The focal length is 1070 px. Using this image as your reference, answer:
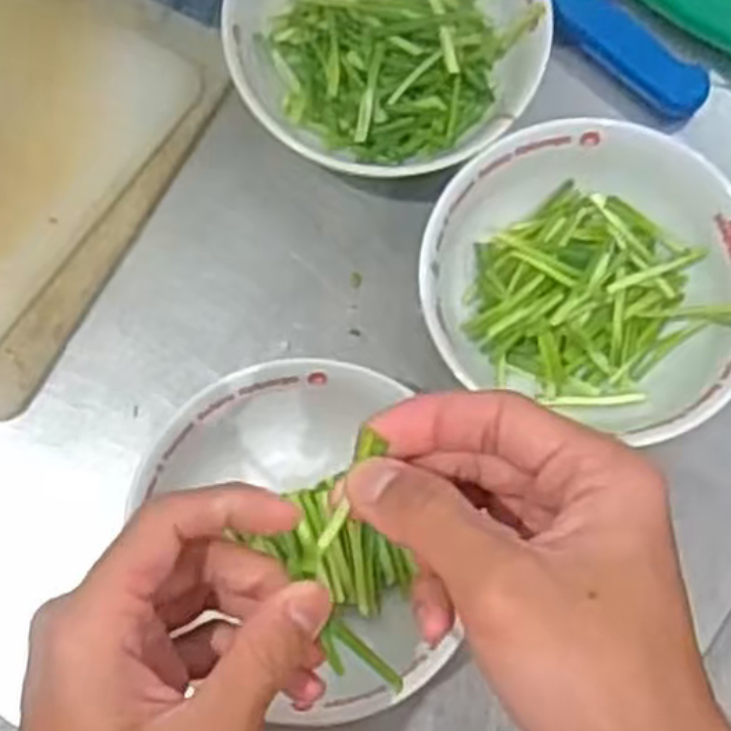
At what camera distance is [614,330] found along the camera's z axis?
1.684 ft

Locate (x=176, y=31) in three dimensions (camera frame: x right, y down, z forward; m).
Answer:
(-0.097, -0.170, 0.545)

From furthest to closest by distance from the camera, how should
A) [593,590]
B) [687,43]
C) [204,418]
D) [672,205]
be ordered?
1. [687,43]
2. [672,205]
3. [204,418]
4. [593,590]

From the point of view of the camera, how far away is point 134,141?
52.5 centimetres

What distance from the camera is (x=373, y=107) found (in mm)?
518

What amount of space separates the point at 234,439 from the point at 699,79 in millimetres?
297

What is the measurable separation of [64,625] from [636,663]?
0.512ft

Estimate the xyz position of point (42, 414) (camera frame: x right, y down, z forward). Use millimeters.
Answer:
(-155, 24, 503)

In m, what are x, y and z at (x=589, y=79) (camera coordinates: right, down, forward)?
(0.113, -0.145, 0.564)

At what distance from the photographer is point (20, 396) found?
0.500 m

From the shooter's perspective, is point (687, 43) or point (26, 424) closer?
point (26, 424)

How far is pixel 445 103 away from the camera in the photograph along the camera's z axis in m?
0.527

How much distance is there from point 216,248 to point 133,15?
12.8cm

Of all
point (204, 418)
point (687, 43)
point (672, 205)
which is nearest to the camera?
point (204, 418)

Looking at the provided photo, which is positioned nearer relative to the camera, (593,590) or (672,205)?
(593,590)

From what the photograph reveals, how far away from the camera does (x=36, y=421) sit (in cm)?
50.2

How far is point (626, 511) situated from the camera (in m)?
0.296

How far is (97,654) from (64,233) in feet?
0.881

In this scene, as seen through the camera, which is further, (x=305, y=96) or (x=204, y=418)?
(x=305, y=96)

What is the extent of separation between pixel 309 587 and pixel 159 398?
0.210m

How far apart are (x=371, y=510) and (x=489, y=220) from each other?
0.243 meters

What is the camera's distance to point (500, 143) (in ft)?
1.630

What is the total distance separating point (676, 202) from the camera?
513 mm
